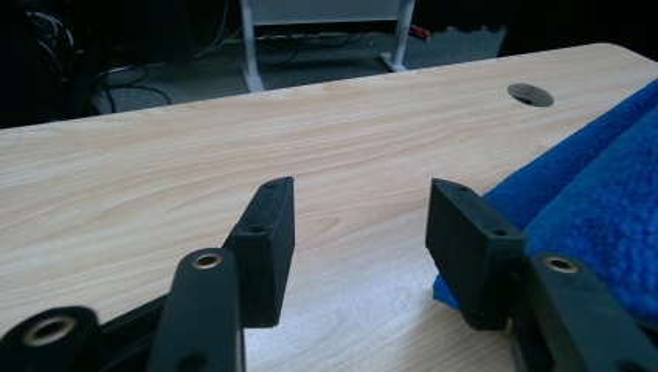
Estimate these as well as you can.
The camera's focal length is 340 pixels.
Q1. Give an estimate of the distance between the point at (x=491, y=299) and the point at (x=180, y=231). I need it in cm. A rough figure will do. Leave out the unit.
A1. 19

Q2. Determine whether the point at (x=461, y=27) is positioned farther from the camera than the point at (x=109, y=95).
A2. yes

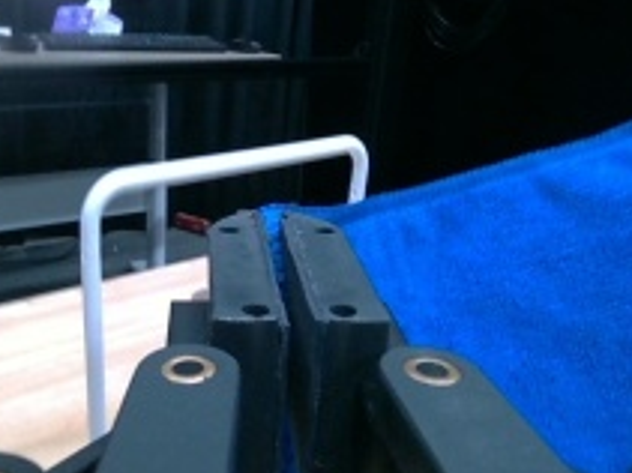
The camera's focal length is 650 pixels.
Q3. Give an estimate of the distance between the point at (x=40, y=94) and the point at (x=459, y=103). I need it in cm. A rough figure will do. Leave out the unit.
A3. 127

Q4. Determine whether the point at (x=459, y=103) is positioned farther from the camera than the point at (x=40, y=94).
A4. no

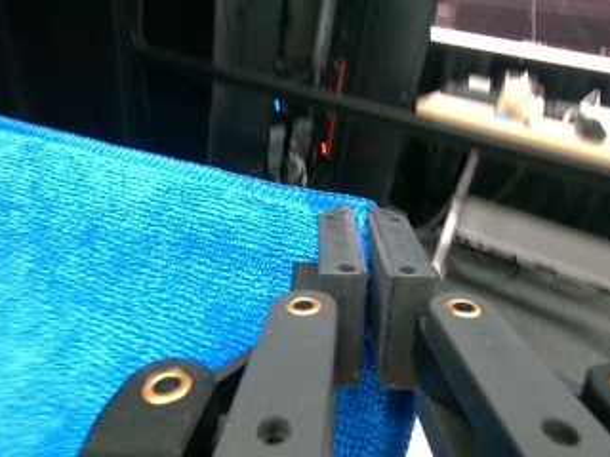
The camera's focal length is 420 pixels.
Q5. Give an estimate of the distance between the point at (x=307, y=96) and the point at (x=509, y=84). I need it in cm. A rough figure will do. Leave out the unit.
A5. 50

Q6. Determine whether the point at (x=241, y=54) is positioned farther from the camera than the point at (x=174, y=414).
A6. yes

